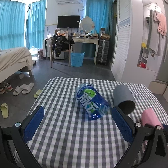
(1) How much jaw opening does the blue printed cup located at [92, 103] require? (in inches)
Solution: 2.4 inches
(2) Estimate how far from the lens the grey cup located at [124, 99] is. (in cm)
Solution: 22.4 centimetres
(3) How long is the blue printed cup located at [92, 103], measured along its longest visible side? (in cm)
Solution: 12.2 centimetres
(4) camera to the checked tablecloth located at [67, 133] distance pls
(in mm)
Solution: 191 millimetres
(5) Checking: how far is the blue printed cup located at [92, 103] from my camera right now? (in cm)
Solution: 21.4 centimetres
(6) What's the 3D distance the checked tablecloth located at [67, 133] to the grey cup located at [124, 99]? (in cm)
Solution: 18.7 centimetres
